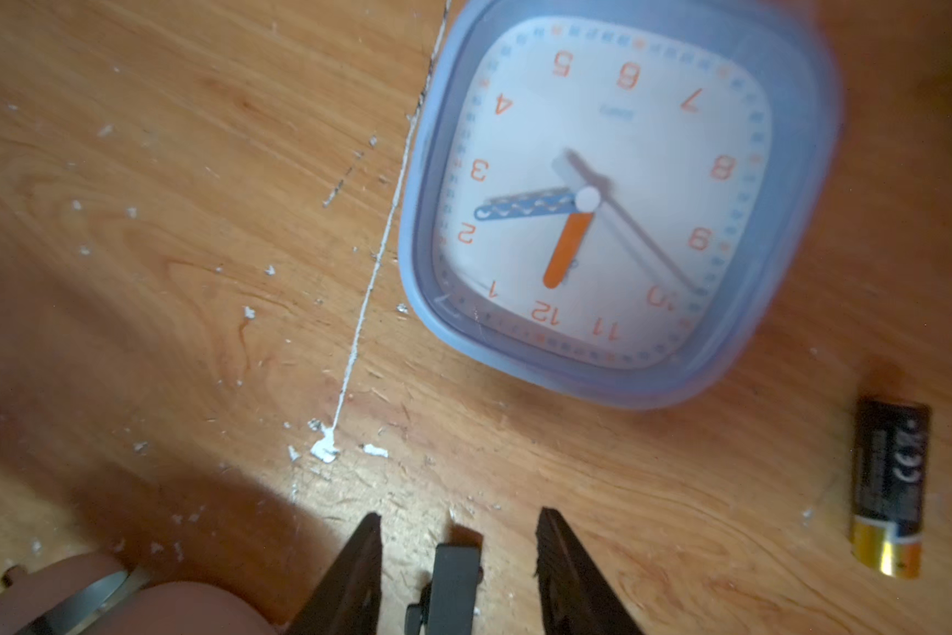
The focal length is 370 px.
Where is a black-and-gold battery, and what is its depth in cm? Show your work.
Pixel: (887, 484)
Opposite edges: (882, 573), (893, 400)
Apparent span = sqrt((893 - 882)^2 + (573 - 400)^2) = 173 px
Physical span ≈ 5.1 cm
Distance from the camera = focal length * physical span / apparent span = 370 * 5.1 / 173 = 10.9 cm
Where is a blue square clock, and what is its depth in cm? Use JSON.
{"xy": [615, 193], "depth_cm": 9.7}
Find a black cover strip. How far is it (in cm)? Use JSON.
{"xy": [453, 594], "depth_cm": 13.7}
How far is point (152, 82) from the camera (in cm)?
15.0
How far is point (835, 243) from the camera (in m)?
0.121
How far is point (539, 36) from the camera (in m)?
0.096
